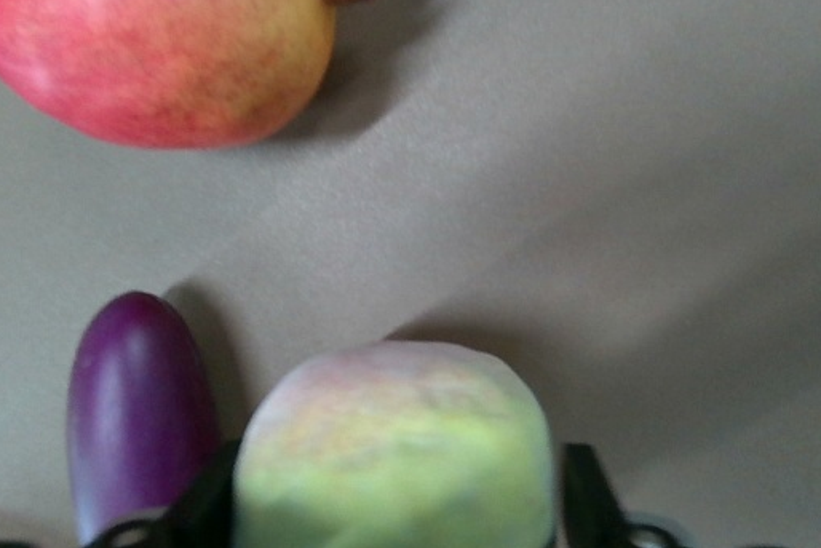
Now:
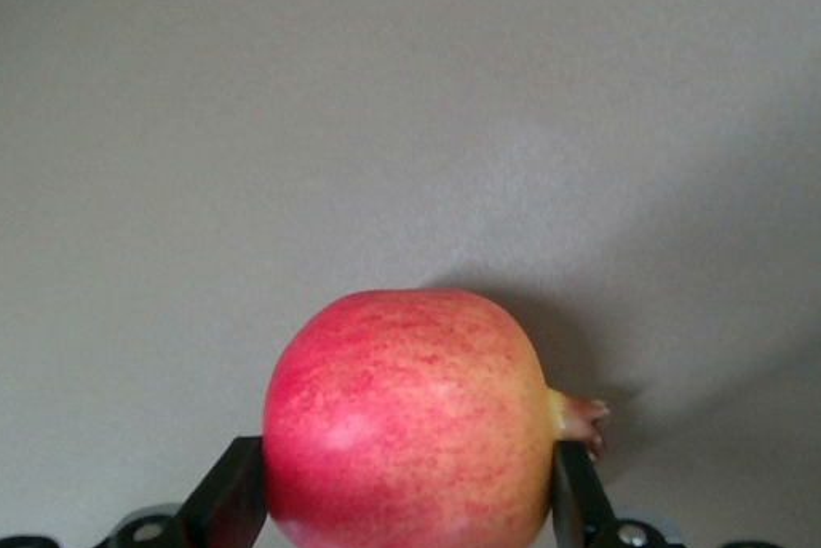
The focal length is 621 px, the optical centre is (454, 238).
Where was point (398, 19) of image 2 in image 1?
out of view
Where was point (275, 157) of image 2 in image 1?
out of view
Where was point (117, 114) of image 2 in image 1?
out of view
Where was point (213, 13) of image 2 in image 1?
out of view
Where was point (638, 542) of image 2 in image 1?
on the gripper
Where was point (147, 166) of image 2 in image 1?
out of view
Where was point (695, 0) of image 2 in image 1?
out of view
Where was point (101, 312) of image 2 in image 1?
out of view
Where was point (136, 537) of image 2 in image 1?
on the gripper
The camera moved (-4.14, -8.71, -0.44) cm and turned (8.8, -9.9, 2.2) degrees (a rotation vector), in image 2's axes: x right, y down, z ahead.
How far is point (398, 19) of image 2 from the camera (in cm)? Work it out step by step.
In image 1: out of view, so can't triangulate
Depth by eye ≈ 21.4 cm
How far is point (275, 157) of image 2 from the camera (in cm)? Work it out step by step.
In image 1: out of view, so can't triangulate
Depth by eye ≈ 22.8 cm
